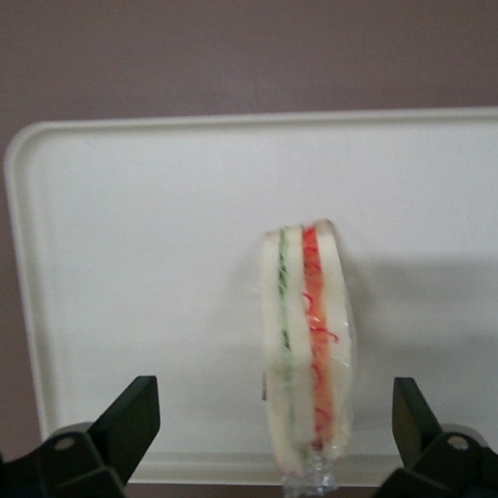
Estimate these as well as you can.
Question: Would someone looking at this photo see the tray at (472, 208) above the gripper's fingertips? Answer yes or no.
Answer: Yes.

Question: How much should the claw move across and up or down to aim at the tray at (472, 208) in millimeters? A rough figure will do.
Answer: right: 125 / up: 65

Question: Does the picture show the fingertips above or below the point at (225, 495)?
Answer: Above.

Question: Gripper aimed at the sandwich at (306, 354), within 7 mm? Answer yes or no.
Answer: No.

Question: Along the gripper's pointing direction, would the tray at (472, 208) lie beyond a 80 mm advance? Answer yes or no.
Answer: Yes.

